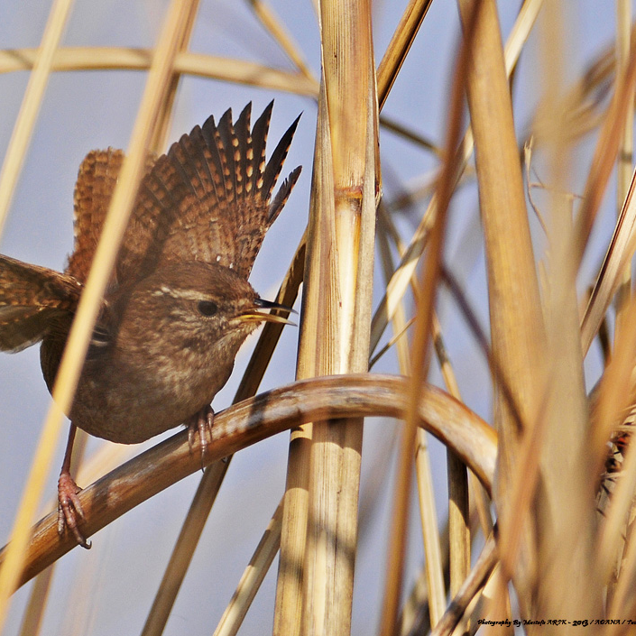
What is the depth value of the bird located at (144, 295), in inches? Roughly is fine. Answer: about 9 in
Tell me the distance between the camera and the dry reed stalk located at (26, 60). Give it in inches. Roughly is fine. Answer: about 7 in
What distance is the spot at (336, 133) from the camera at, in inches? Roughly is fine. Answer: about 6 in
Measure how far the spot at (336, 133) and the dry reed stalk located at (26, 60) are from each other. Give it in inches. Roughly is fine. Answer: about 3 in
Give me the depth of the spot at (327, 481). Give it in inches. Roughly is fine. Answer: about 5 in
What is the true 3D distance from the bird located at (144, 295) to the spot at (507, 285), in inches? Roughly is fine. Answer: about 5 in
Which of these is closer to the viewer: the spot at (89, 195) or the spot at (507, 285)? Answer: the spot at (507, 285)
